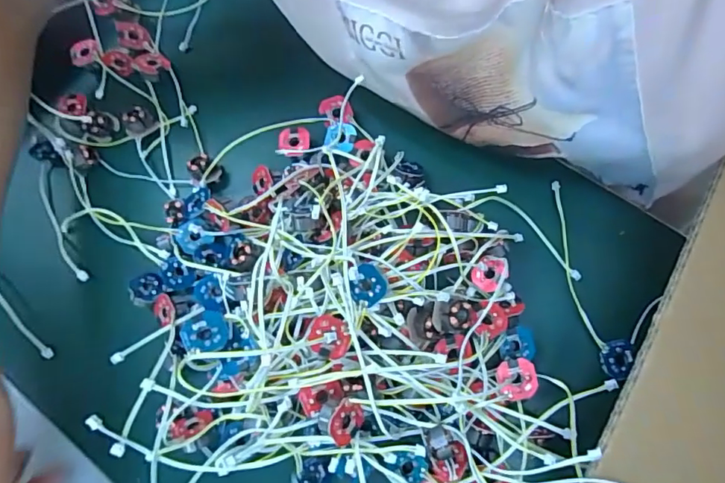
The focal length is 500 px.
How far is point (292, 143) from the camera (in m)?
0.311
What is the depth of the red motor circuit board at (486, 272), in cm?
27.5
